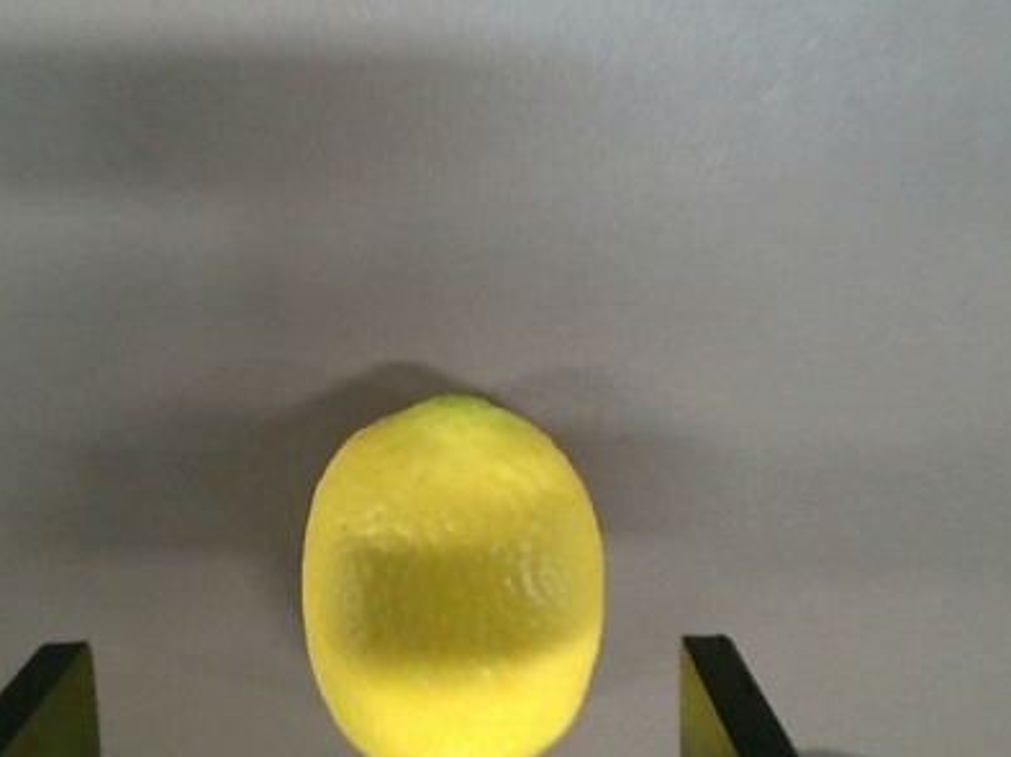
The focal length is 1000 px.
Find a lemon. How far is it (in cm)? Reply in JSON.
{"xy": [452, 565], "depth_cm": 15.9}
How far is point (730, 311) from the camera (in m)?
0.20
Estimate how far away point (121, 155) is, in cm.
18.8
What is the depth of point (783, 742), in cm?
11.7
